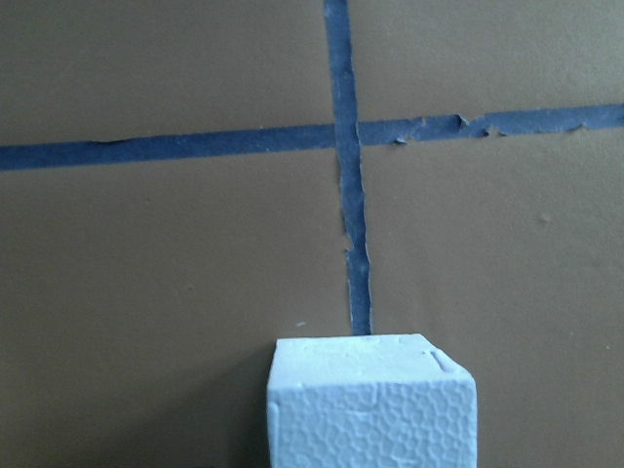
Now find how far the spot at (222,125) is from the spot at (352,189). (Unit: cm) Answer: Roughly 5.9 centimeters.
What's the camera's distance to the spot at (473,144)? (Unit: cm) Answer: It's 18.7 centimeters away.
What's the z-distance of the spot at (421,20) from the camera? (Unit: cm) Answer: I'd say 18.6 centimeters.
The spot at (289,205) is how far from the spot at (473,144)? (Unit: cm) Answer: approx 8.1 centimeters
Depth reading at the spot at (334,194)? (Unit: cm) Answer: Depth: 18.6 centimeters.
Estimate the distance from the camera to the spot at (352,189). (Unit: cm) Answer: Close to 18.6 centimeters.
